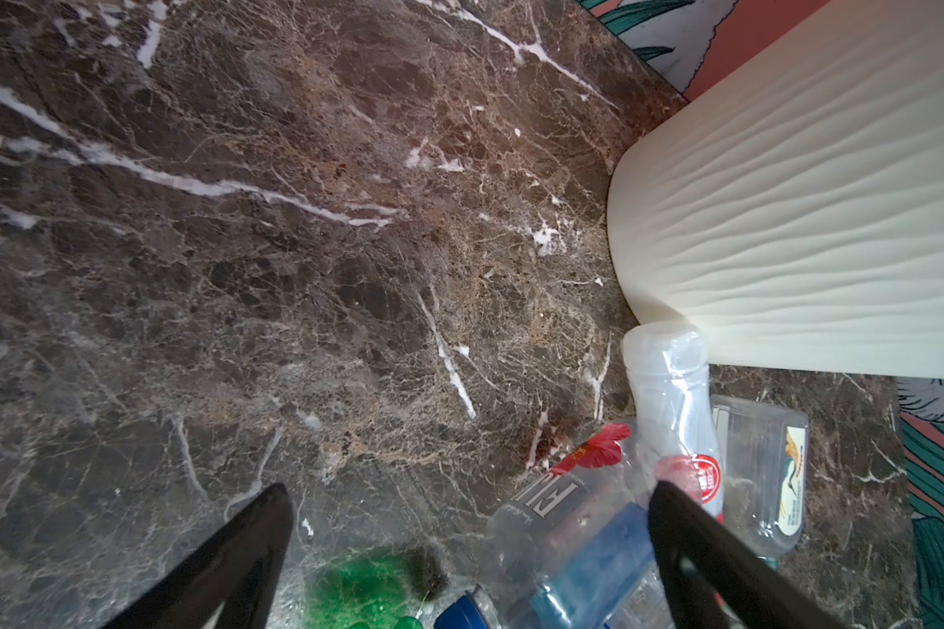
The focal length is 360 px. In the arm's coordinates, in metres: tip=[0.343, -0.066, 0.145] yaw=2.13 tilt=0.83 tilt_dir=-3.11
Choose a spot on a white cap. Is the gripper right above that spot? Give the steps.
White cap: pixel (662, 349)
Where the gripper would land: (358, 438)
Offset right in the picture: about 0.196 m
Offset up in the picture: about 0.051 m
Picture right, in the arm's axes = (cos(yaw), sin(yaw)) = (cos(2.13), sin(2.13)) = (-0.531, 0.848)
Picture up, in the arm's axes = (-sin(yaw), cos(yaw)) = (-0.848, -0.531)
Move = offset right * picture right + offset up * picture up = 0.196 * (-0.531, 0.848) + 0.051 * (-0.848, -0.531) = (-0.147, 0.139) m
New position = tip + move = (0.343, -0.066) + (-0.147, 0.139) = (0.196, 0.073) m
Length of the move = sqrt((-0.147)^2 + 0.139^2) = 0.202 m
Lined up (within 0.02 m)? 0.202 >= 0.02, so no
